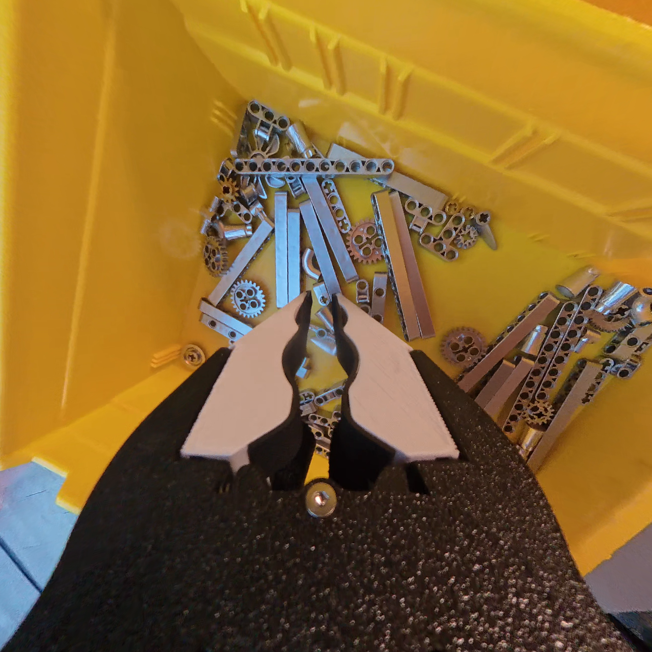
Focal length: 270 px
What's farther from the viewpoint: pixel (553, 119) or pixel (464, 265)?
pixel (464, 265)

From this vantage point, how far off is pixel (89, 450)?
14.2 cm

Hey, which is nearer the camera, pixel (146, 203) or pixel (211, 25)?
pixel (211, 25)

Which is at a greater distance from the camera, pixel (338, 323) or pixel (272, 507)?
pixel (338, 323)

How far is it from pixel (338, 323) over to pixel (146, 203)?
10.7 cm

